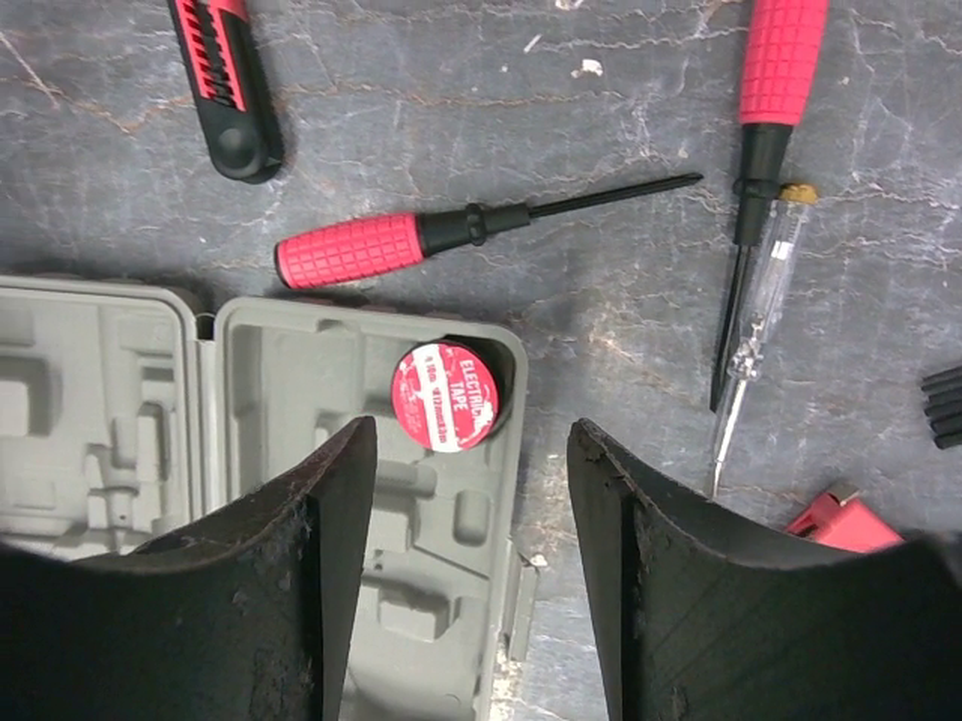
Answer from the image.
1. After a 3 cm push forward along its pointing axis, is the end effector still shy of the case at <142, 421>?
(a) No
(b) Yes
(b) Yes
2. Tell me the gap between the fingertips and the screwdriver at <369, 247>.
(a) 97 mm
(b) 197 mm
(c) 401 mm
(a) 97 mm
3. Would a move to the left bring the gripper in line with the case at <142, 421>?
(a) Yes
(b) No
(a) Yes
